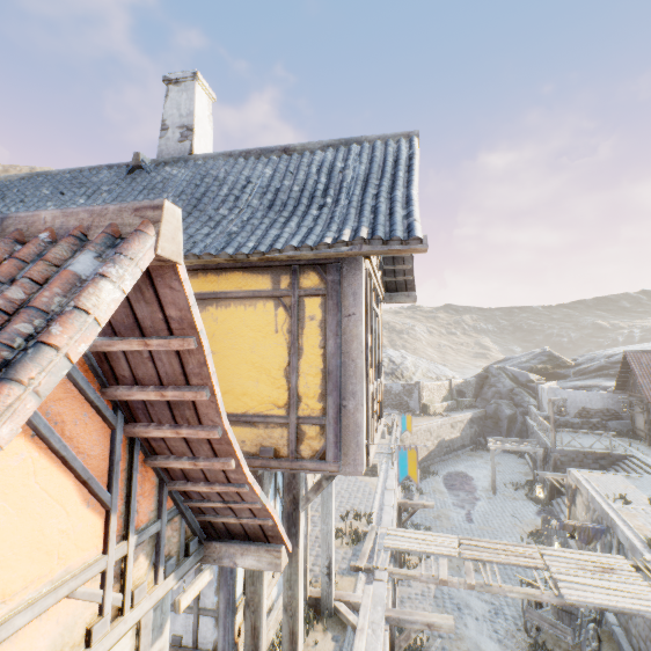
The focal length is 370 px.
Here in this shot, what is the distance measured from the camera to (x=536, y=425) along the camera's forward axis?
97.1ft

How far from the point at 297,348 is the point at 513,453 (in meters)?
35.8

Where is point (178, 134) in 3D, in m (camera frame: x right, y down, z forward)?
(-3.44, -4.50, 8.64)

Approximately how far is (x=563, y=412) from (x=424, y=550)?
1815 cm

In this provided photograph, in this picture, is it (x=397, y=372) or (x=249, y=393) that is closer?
(x=249, y=393)

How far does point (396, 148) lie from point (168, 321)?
20.3 feet

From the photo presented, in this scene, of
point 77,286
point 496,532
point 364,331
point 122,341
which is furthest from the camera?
point 496,532

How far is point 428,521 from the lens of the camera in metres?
20.3

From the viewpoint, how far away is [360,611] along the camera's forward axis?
7.99 meters

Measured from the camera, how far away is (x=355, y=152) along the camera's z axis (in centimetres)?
721

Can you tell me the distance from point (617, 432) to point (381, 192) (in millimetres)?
30488

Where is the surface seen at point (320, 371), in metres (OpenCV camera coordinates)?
(-0.07, 0.63, 5.25)

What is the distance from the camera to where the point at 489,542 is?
35.3ft

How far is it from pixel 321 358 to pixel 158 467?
2449mm

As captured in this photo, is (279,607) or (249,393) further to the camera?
(279,607)

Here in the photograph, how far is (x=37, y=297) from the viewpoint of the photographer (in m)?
1.68

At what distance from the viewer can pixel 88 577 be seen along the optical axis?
277 cm

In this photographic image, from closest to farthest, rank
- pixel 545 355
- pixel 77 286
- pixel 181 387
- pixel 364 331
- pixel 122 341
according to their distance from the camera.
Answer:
pixel 77 286 < pixel 122 341 < pixel 181 387 < pixel 364 331 < pixel 545 355

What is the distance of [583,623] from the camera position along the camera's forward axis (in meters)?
11.1

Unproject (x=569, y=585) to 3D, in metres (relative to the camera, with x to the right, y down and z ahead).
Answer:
(5.67, 6.01, 8.70)

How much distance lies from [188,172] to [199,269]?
3265 mm

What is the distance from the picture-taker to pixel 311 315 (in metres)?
5.34

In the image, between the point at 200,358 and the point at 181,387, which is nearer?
the point at 200,358
